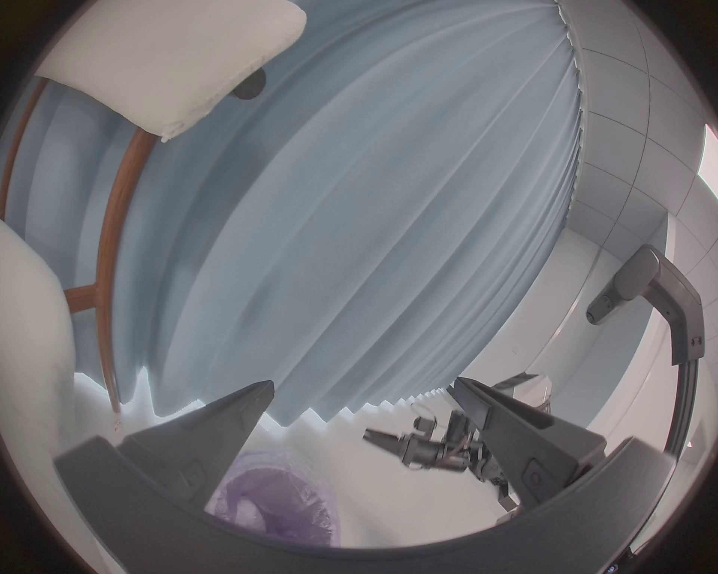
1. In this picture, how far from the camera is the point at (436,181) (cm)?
30.1 centimetres
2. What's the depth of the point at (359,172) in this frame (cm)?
29.3 centimetres
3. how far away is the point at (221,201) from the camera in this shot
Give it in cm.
20.7 centimetres
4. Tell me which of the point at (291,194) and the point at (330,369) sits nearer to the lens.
the point at (291,194)
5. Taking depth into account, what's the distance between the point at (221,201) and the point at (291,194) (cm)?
9.3 centimetres
